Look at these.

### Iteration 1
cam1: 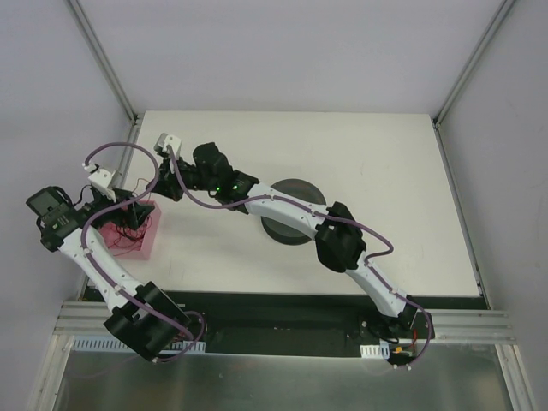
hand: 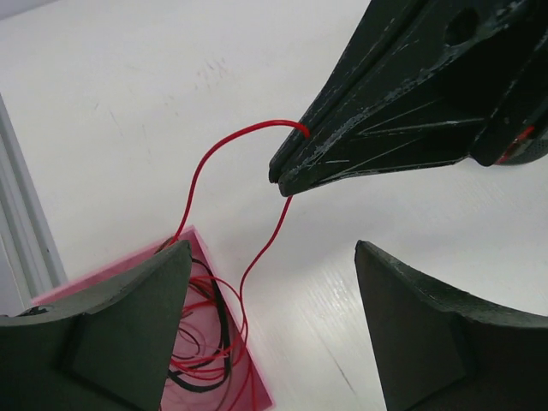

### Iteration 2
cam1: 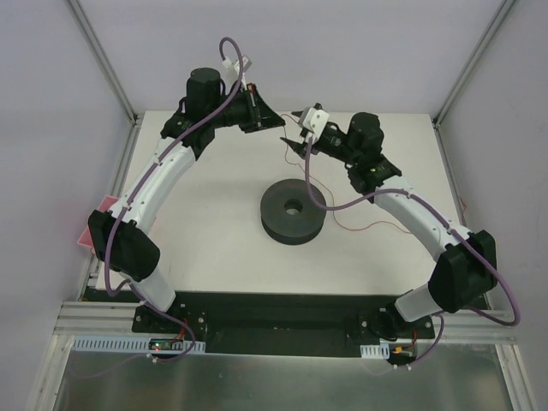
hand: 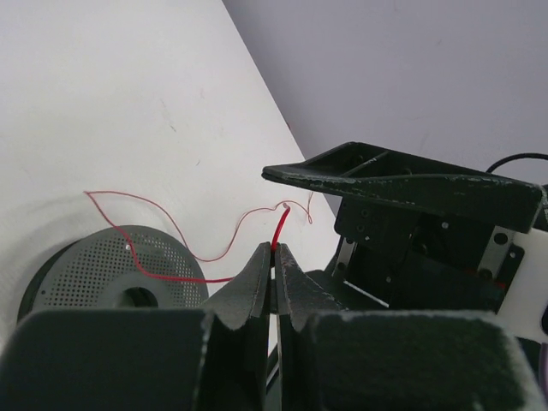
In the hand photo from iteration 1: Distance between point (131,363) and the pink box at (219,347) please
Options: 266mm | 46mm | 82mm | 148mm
266mm

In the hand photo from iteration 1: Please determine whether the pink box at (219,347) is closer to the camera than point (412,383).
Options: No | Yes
No

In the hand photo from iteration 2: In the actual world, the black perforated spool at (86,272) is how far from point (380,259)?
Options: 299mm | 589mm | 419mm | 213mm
299mm

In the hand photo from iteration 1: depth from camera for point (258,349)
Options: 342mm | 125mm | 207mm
342mm

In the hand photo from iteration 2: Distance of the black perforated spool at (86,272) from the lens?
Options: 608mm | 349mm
349mm

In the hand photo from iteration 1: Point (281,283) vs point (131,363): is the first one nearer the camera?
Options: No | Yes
No

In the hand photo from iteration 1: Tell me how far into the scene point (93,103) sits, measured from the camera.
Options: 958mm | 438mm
438mm

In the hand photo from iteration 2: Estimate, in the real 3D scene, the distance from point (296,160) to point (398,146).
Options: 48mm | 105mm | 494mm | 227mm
227mm

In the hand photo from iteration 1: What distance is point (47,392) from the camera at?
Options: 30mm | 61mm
61mm

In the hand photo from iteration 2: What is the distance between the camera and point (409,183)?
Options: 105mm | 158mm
158mm

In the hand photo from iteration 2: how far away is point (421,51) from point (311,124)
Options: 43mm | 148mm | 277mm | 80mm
277mm

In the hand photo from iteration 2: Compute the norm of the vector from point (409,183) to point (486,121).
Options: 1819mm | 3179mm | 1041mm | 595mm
595mm

